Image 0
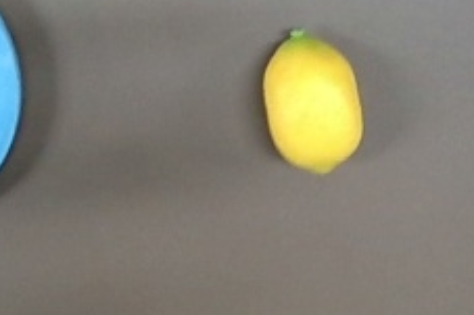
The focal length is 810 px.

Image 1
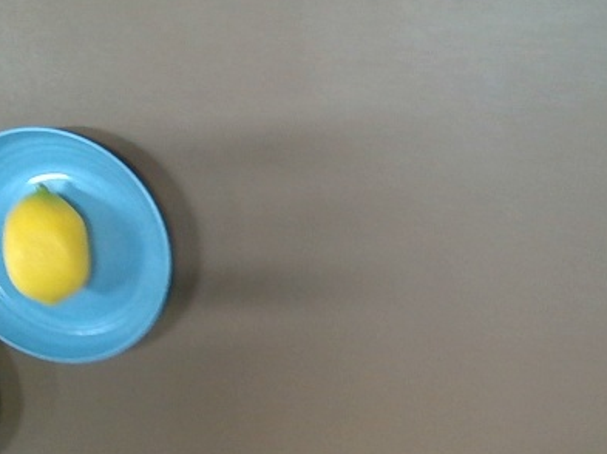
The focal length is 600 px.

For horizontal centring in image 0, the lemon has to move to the left.
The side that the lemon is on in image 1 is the left.
